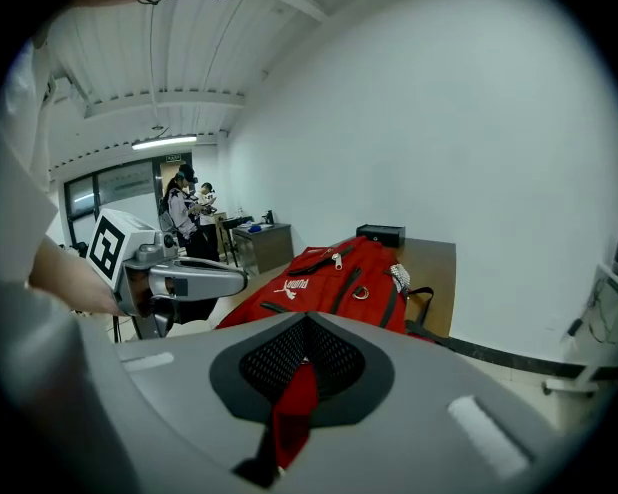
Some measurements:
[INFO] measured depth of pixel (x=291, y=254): 180 cm
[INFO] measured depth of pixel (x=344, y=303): 26 cm
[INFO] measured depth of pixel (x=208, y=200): 238 cm
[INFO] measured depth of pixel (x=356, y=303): 25 cm
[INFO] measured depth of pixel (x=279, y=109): 125 cm
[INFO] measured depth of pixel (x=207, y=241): 167 cm
